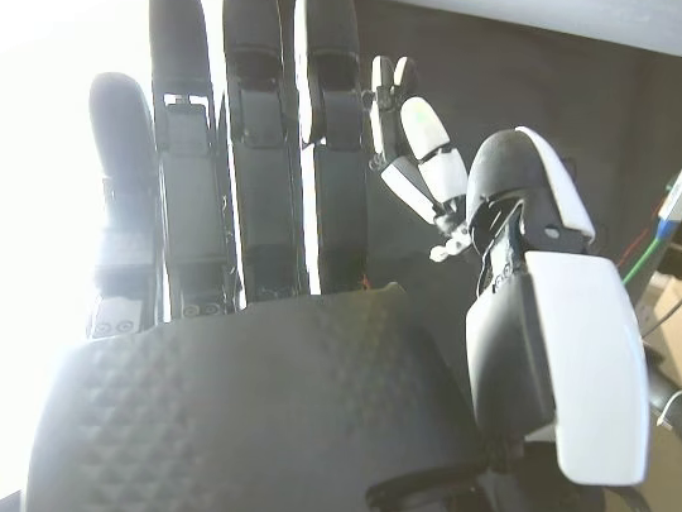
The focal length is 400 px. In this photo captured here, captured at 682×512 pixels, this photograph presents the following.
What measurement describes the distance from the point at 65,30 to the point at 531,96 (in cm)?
74.9

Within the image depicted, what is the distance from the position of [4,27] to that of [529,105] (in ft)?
2.63

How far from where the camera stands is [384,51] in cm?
76.4

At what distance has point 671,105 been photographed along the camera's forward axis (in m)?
0.74

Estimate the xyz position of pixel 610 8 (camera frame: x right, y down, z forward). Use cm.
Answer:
(30.2, -27.9, 42.5)

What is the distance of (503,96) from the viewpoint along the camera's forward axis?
772 millimetres

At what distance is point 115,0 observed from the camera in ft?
1.45

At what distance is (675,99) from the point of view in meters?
0.73

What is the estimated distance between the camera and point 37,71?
0.42 meters

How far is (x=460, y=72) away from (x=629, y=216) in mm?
501

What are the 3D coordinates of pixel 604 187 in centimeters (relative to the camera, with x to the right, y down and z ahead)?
(56.7, -14.8, 83.0)

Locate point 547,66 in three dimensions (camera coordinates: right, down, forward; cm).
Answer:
(39.2, -36.1, 74.0)

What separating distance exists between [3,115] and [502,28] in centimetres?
76.8

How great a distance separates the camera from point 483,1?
21.71 inches

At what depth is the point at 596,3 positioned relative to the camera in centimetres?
42.3

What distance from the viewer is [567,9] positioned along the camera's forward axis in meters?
0.48

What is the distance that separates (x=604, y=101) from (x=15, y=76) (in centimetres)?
92.6
